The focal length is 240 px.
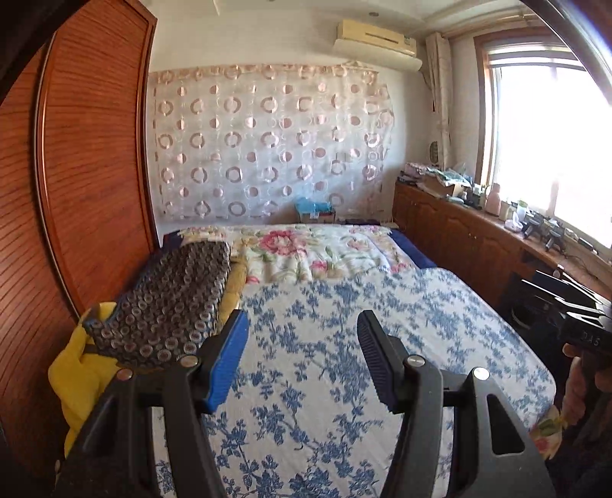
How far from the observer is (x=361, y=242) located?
137.3 centimetres

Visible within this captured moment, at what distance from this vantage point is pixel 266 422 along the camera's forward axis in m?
0.23

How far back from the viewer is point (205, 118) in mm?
1656

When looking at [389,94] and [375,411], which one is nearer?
[375,411]

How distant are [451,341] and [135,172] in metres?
1.38

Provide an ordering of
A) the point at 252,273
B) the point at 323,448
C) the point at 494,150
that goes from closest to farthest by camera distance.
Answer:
the point at 323,448
the point at 252,273
the point at 494,150

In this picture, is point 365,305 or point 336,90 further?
point 336,90

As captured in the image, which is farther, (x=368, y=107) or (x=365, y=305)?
(x=368, y=107)

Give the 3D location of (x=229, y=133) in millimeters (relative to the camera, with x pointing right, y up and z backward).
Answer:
(-638, 1041, -1766)

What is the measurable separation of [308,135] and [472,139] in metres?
1.49

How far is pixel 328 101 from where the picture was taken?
5.785 feet

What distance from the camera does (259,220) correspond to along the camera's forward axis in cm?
216.8

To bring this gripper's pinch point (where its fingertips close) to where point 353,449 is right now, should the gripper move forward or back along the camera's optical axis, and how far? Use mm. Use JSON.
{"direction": "forward", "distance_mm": 66}

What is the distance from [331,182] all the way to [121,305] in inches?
81.09

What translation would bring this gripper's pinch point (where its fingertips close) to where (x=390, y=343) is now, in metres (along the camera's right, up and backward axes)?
(0.035, -0.001, 0.045)

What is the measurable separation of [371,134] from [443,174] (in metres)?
0.78

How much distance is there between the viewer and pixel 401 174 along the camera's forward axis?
2.15m

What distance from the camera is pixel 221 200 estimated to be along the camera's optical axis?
2019 mm

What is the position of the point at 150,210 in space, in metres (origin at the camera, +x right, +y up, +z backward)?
(-0.857, 0.245, -1.103)

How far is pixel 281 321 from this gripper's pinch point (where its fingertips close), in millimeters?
282

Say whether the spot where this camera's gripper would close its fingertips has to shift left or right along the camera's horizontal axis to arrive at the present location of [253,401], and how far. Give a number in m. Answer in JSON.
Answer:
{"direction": "left", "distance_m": 0.065}

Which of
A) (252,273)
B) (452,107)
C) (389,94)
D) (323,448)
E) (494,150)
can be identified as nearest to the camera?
(323,448)

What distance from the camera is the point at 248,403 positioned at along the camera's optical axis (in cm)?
25.2

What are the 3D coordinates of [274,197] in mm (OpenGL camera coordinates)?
(-272, 525, -2099)

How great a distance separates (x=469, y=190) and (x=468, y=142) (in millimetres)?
480

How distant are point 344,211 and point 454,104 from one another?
1.59 metres

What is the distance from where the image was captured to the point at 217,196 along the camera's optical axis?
2000 millimetres
